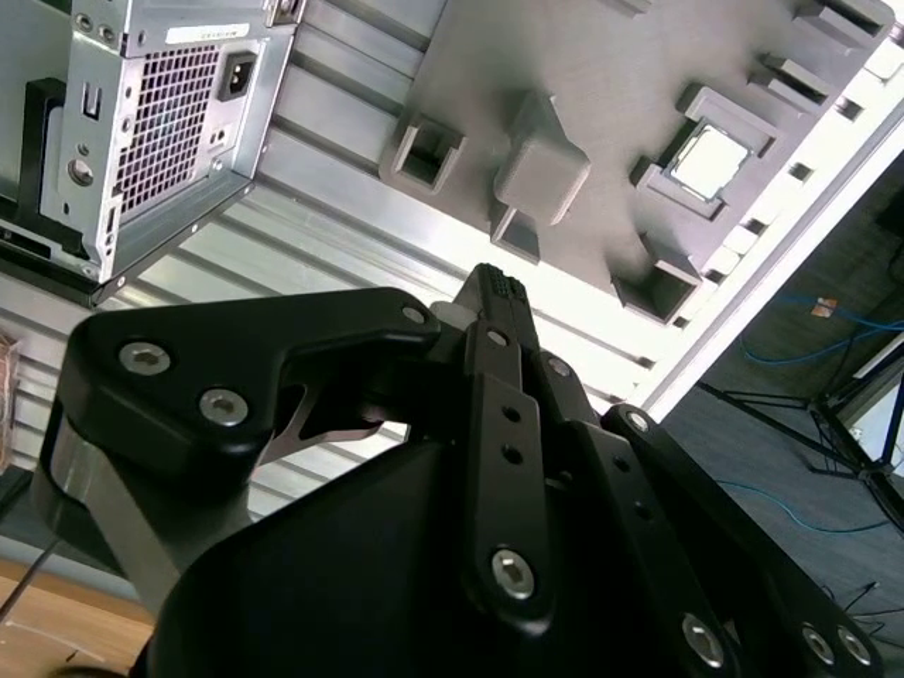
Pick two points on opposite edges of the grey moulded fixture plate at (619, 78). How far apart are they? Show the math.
Real span ≈ 24.5 cm
Edge pixels: (386, 146), (798, 146)
Apparent span = 798 − 386 = 412 px
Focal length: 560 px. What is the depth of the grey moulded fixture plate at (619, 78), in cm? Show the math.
Depth = focal length × real span ÷ apparent span = 560 × 24.5 ÷ 412 = 33.3 cm
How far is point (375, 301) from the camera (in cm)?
11.5
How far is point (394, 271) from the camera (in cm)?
39.5
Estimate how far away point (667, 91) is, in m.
0.316
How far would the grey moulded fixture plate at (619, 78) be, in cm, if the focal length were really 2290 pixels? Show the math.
Depth = focal length × real span ÷ apparent span = 2290 × 24.5 ÷ 412 = 136.2 cm
